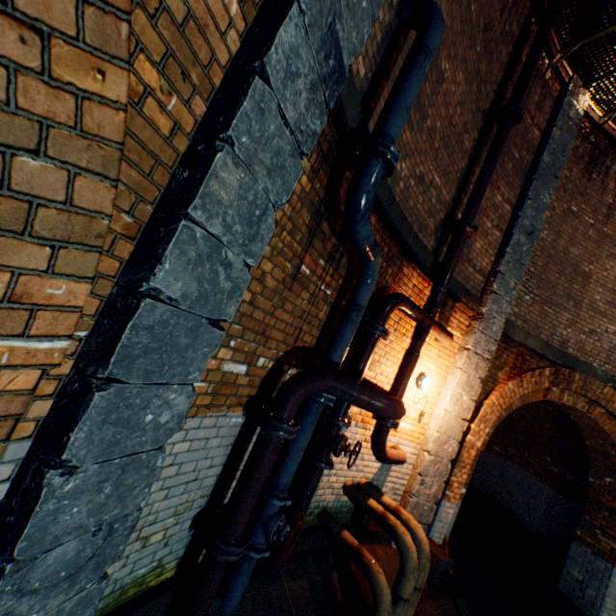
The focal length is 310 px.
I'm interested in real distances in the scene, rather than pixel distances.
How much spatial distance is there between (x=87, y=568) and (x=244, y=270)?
1.74 metres

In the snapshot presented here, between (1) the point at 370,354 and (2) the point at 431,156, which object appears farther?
(2) the point at 431,156

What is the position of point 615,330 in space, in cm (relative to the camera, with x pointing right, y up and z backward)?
(647, -48, -648)

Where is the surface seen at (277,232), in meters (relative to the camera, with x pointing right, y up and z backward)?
(-0.23, 0.58, -2.35)

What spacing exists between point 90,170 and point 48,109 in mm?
177

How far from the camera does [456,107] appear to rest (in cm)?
438

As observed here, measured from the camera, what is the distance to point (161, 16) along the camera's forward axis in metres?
1.13

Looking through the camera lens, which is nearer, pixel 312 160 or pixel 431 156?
pixel 312 160

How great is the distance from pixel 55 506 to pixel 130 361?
2.14 feet

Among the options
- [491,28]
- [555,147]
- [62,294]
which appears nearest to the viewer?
[62,294]

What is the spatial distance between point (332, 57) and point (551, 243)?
660 centimetres

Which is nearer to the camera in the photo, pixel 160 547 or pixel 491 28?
pixel 160 547

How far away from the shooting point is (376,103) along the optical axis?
2.95m

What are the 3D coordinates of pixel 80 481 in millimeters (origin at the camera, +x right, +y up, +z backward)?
(-991, -756, -1341)

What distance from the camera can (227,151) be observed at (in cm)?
141

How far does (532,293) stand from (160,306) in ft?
23.3

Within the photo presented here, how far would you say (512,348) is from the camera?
609 cm

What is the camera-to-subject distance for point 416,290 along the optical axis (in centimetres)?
472

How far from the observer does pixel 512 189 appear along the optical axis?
5789 millimetres

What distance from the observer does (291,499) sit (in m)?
3.00

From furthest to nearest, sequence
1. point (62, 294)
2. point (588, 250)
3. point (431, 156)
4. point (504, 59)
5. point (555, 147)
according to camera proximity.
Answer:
point (588, 250), point (555, 147), point (504, 59), point (431, 156), point (62, 294)

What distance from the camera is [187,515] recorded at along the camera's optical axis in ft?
8.33

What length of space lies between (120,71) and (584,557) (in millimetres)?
10272
